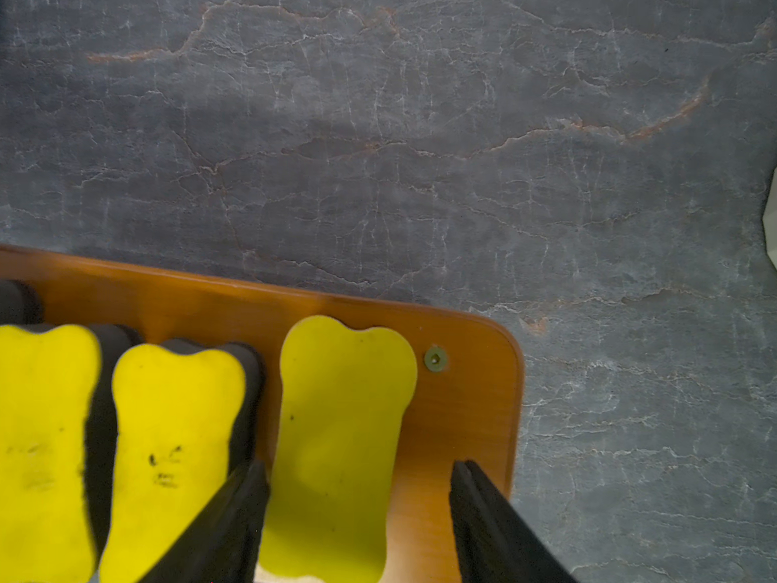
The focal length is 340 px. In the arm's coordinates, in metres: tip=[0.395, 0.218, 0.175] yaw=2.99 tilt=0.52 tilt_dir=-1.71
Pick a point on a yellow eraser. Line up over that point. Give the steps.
Yellow eraser: pixel (340, 405)
Spot straight below the gripper: (356, 484)
Offset right in the image ≈ -0.004 m
Offset up in the image ≈ 0.021 m
Image right, in the arm's axes = (cos(yaw), sin(yaw)) = (cos(2.99), sin(2.99)) = (-0.989, 0.151)
Image up, in the arm's axes = (-sin(yaw), cos(yaw)) = (-0.151, -0.989)
Move = offset right × image right + offset up × image up = -0.004 × (-0.989, 0.151) + 0.021 × (-0.151, -0.989) = (0.001, -0.021) m
New position = tip + move = (0.395, 0.218) + (0.001, -0.021) = (0.396, 0.197) m
Length of the move = √(0.001² + (-0.021)²) = 0.021 m
Already lined up (within 0.02 m)? 0.021 ≥ 0.02, so no
